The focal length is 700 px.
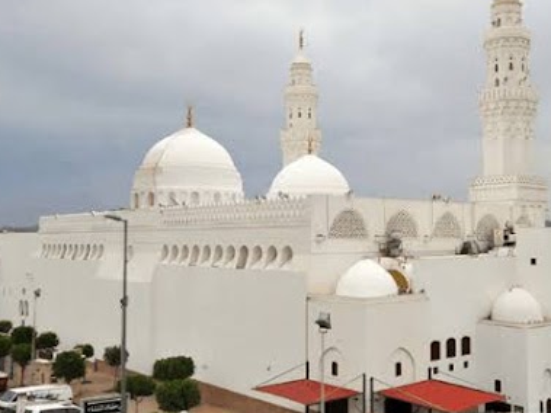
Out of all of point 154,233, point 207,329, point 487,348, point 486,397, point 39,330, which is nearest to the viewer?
point 486,397

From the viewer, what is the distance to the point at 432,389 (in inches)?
889

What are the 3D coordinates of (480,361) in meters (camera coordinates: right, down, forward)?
(7.83, 5.93, 26.10)

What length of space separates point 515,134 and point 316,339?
59.7 ft

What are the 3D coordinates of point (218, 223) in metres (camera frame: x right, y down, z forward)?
(-2.54, 0.77, 32.21)

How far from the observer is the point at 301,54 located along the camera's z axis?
48646 mm

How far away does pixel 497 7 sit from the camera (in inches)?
1459

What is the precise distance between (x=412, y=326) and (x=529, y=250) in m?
6.93

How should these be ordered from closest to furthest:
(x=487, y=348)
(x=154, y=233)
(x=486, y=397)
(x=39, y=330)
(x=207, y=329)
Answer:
(x=486, y=397) → (x=487, y=348) → (x=207, y=329) → (x=154, y=233) → (x=39, y=330)

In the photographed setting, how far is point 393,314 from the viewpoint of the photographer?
23.8m

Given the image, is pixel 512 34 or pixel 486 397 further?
pixel 512 34

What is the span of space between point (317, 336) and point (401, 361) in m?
3.10

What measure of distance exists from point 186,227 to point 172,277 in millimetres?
2485

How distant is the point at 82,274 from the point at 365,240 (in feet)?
69.0

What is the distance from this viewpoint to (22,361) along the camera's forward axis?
32427 millimetres

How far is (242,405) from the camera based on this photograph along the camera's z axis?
2831 centimetres

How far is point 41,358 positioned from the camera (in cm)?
4004

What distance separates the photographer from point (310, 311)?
994 inches

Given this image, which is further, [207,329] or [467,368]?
[207,329]

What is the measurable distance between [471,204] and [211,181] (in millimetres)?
15665

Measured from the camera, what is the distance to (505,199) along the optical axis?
1401 inches

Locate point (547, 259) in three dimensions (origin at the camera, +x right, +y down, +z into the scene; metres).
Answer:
(10.99, 2.14, 27.51)
